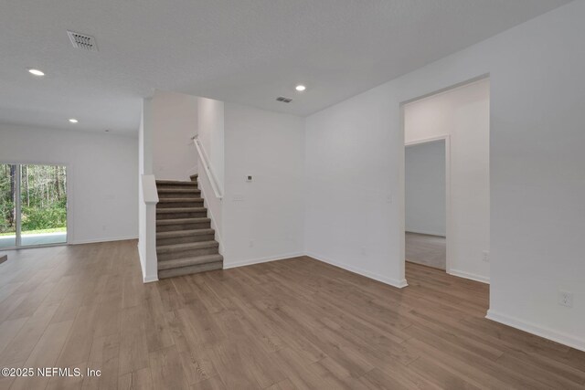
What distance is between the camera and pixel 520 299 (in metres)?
2.36

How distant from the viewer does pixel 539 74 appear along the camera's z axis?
227 centimetres

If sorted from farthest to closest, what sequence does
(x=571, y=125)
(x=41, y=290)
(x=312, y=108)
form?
(x=312, y=108)
(x=41, y=290)
(x=571, y=125)

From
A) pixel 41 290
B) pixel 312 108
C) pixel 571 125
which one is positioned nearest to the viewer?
pixel 571 125

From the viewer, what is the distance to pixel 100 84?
351 centimetres

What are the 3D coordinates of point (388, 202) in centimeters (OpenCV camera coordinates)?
(135, 10, 356)

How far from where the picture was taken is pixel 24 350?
2066 mm

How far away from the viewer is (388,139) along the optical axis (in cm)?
356

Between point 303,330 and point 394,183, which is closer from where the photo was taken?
point 303,330

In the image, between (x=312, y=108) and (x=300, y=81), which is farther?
(x=312, y=108)

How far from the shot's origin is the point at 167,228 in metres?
4.61

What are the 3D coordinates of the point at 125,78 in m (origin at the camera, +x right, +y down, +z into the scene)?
(-2.16, -1.51, 3.30)

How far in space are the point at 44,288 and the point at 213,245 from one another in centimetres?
223

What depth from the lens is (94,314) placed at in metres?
2.68

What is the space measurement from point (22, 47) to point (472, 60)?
4651mm

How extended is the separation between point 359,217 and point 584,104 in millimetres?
2596

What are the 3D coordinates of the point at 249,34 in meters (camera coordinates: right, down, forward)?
(-0.40, -1.52, 2.41)

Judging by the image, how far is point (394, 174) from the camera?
3463 millimetres

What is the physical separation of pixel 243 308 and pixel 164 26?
289cm

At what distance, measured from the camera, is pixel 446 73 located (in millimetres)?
2902

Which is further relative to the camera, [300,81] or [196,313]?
[300,81]

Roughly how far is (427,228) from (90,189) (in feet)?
31.3

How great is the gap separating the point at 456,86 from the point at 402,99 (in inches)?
24.8
